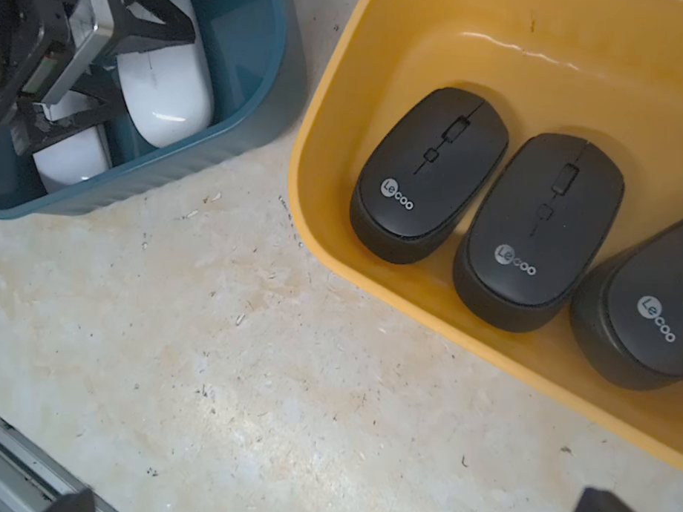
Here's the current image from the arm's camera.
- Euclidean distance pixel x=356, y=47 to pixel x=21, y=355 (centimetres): 32.6
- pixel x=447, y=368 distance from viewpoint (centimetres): 28.0
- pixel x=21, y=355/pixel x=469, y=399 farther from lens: pixel x=21, y=355
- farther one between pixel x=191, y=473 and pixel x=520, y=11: pixel x=191, y=473
